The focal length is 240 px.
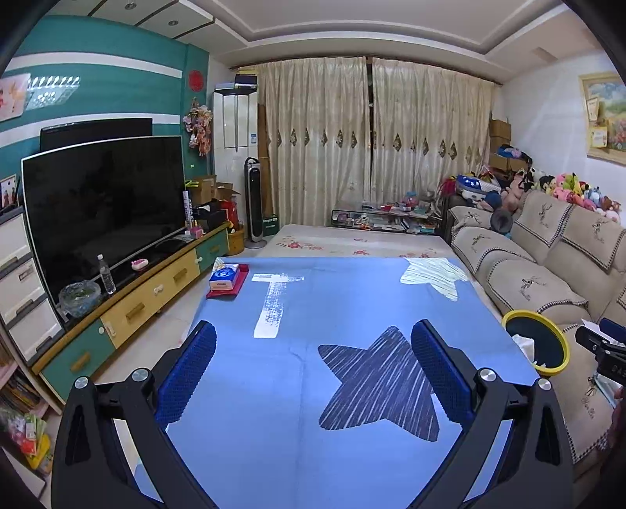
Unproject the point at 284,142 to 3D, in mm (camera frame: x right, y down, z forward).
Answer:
(-336, -1464, 2782)

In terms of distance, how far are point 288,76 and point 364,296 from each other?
3096 millimetres

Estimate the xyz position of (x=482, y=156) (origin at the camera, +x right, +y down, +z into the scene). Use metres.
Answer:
(2.204, -1.298, 2.293)

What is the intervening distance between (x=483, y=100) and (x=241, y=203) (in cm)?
338.5

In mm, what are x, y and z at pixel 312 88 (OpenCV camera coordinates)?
(15, -2107, 2447)

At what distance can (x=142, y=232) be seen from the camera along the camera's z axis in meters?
1.53

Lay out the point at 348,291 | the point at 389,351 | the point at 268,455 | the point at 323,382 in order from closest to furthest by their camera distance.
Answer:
the point at 268,455 → the point at 323,382 → the point at 389,351 → the point at 348,291

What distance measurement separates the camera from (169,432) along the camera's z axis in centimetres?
20.1

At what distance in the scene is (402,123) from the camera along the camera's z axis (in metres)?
2.46

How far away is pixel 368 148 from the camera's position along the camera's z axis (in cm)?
270.9

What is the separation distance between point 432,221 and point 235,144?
95.75 inches

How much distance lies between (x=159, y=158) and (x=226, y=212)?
0.92 meters

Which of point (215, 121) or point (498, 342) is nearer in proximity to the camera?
point (498, 342)

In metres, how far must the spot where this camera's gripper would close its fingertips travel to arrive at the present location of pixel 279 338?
0.27

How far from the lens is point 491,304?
1256 millimetres

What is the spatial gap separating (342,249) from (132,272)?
171.0 cm

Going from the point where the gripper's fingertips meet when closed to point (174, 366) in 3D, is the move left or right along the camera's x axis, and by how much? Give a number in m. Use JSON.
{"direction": "left", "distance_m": 0.049}

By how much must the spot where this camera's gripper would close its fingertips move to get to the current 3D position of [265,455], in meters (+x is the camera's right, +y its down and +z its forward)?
(-0.050, 0.184, 0.065)

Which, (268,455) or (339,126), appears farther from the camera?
(339,126)

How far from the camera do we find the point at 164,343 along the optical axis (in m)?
1.24

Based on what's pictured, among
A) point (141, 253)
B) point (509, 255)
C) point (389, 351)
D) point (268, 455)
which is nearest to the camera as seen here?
point (268, 455)

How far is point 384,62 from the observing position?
2.12 m

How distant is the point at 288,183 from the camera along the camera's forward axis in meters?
2.97

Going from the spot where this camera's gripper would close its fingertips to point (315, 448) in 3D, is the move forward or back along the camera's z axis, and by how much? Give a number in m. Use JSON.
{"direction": "forward", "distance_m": 0.077}

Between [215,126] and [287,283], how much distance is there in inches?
97.28

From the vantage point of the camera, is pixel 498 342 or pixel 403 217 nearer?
pixel 498 342

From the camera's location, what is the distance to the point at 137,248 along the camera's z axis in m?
1.49
